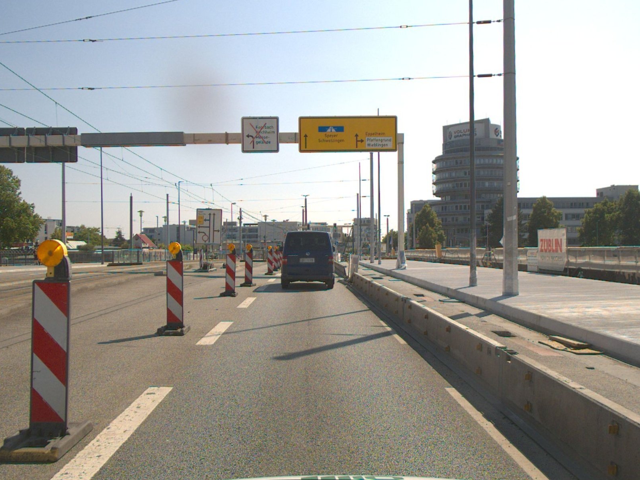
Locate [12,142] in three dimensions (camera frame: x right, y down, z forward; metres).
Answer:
(-18.22, -5.49, 38.11)

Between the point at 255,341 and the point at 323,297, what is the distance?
8746 mm

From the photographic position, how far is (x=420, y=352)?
9.16m

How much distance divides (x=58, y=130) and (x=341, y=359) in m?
35.3

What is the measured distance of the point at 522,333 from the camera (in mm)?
11914

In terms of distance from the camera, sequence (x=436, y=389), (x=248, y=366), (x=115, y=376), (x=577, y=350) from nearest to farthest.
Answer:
1. (x=436, y=389)
2. (x=115, y=376)
3. (x=248, y=366)
4. (x=577, y=350)

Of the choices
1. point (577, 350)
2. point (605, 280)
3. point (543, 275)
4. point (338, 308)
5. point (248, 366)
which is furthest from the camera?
point (543, 275)

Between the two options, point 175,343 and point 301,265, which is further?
point 301,265

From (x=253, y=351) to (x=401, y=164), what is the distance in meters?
30.3

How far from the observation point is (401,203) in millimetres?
38312

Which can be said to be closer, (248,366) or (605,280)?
(248,366)

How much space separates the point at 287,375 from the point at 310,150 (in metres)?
31.2

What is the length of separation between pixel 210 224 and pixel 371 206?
24216 mm

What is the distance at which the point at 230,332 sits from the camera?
11114 mm

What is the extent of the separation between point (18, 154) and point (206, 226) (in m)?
12.3

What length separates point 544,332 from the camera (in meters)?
12.2

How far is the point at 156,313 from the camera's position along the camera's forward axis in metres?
14.2

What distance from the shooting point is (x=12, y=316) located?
42.4 ft

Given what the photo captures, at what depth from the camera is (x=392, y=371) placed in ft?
25.4

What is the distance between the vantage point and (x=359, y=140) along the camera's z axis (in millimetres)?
38089

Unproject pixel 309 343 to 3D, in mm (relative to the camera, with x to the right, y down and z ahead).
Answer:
(-165, 1524, 9962)

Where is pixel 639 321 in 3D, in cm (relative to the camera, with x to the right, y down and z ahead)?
(543, 133, 1099)

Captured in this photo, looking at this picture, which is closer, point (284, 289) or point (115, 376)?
point (115, 376)
